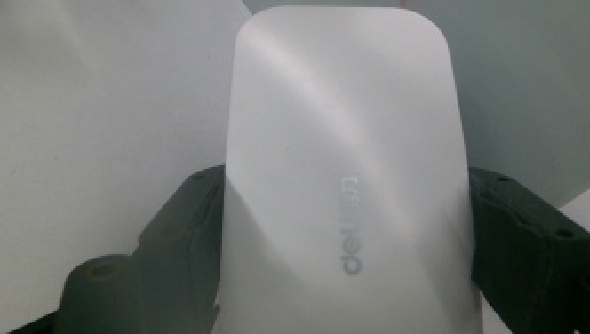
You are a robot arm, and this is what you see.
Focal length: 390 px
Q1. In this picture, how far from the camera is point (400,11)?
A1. 0.099 m or so.

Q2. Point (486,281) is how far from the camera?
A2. Depth: 0.080 m.

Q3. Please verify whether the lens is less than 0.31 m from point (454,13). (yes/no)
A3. Yes.

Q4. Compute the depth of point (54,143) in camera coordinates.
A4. Its depth is about 0.196 m.

